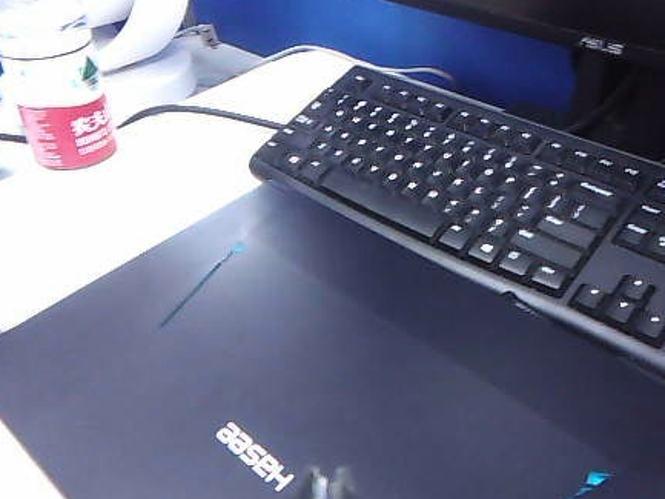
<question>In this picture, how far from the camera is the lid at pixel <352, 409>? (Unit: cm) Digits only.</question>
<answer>36.0</answer>
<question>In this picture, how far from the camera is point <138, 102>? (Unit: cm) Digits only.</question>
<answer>74.0</answer>
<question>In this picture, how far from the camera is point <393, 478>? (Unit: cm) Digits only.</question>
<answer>32.8</answer>
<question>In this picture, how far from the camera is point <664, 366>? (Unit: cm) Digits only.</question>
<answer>37.8</answer>
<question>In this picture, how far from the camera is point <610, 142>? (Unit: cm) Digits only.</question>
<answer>50.0</answer>
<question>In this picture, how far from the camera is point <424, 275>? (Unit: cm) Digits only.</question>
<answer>43.2</answer>
